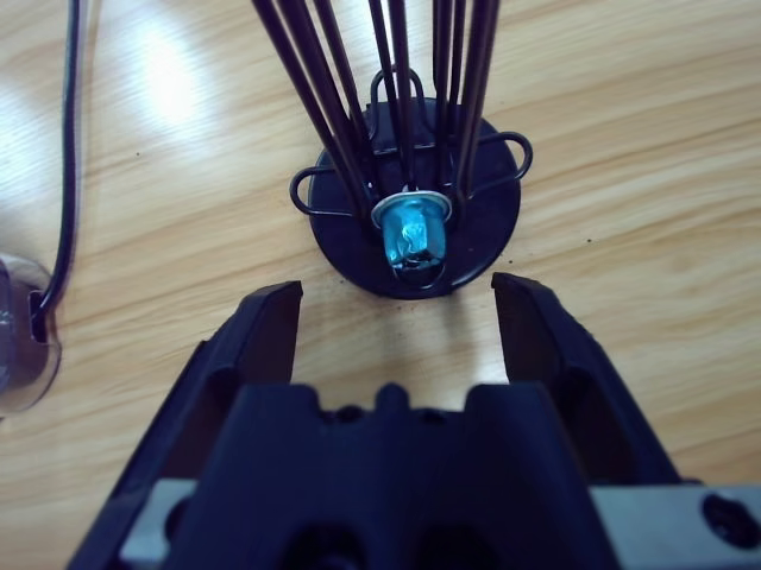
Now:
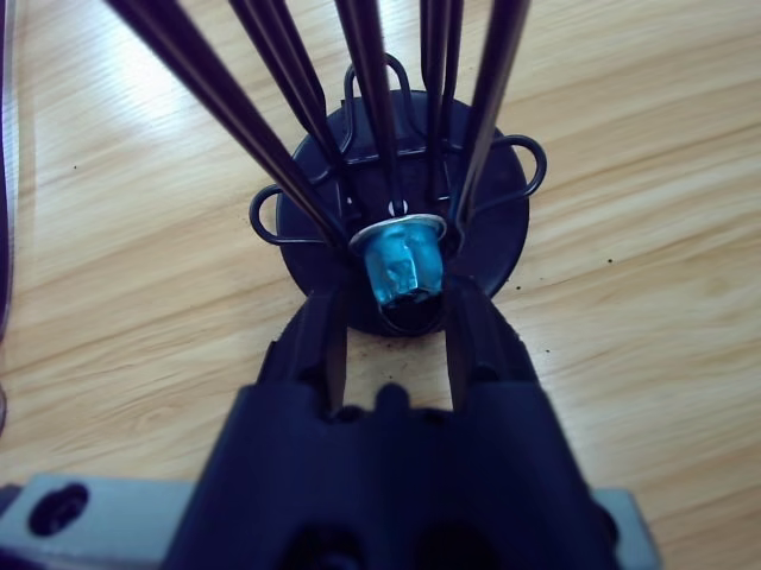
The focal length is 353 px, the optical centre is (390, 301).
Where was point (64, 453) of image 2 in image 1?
[112, 394]
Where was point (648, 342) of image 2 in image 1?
[621, 309]
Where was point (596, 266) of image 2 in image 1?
[577, 245]
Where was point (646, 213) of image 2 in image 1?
[620, 201]
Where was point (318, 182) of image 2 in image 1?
[344, 169]
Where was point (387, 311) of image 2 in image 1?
[400, 274]
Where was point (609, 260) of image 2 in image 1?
[588, 240]
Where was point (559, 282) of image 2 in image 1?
[545, 257]
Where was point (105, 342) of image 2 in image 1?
[156, 300]
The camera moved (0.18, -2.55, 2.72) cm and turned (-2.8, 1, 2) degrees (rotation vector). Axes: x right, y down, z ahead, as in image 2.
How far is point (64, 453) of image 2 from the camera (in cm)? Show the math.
Match in image 1: (112, 394)
Lens distortion: too large to triangulate
Estimated depth ≈ 16.5 cm
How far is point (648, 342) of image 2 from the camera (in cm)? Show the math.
Match in image 1: (621, 309)
Lens distortion: small
Without the rotation = (621, 309) rotated by (2.8, -1, -2) degrees = (612, 284)
Shift in y = 284 − 342 = -58 px
Pixels from centre = 284 − 301 = -17 px
Depth = (focal length × move down − pixels from centre × move ahead) ÷ shift = (353 × (-2.55) − (-17) × 2.72) ÷ (-58) = (-900.15 − (-46.24)) ÷ (-58) = -853.91 ÷ (-58) = 14.7 cm
